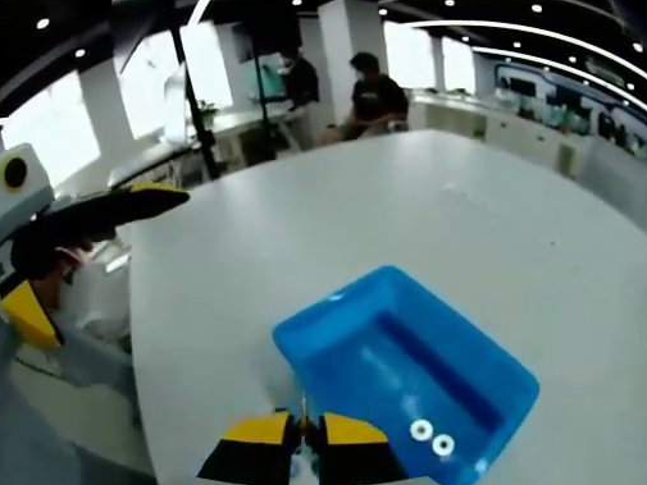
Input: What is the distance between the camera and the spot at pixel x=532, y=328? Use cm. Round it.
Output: 22 cm
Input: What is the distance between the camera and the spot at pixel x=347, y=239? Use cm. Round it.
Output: 37 cm
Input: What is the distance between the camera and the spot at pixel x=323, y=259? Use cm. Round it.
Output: 34 cm
